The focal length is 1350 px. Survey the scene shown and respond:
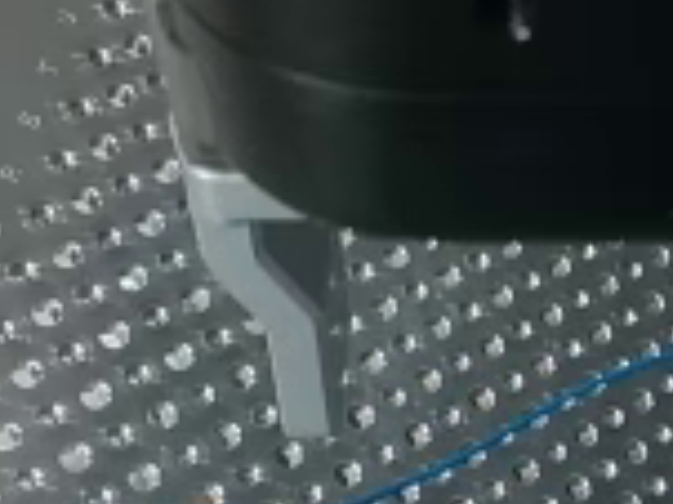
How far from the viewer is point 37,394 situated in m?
0.399

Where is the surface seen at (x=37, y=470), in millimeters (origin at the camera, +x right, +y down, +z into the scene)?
(-84, 62, 391)

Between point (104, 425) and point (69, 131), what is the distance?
0.096m

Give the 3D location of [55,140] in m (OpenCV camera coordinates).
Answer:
(-0.086, -0.034, 0.434)

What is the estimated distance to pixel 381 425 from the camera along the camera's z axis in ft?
1.412

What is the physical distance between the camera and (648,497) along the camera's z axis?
1.487ft

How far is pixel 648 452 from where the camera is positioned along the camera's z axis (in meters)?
0.460

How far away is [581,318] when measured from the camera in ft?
1.551

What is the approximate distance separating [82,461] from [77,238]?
69mm

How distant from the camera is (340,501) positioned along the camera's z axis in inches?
16.37

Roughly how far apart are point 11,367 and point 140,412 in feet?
0.126

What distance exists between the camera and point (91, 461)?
1.302 feet

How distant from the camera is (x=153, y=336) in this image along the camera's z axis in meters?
0.418

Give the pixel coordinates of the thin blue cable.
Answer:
(514,430)

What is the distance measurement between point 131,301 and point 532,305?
139 millimetres
